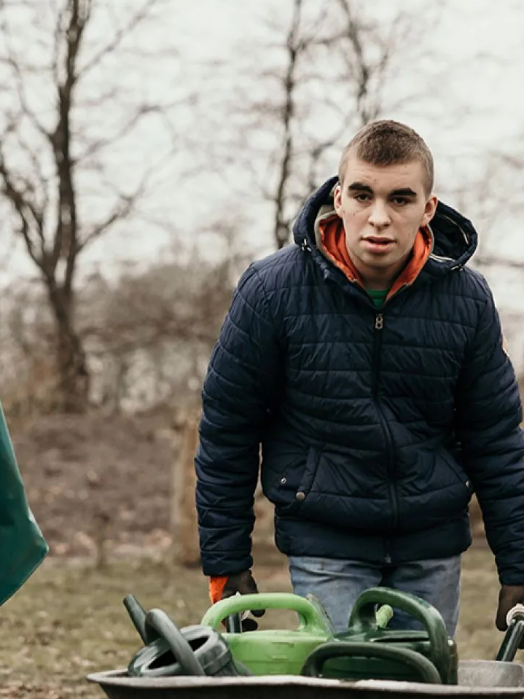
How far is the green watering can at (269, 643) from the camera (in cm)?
308.0
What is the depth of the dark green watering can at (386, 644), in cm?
287.5
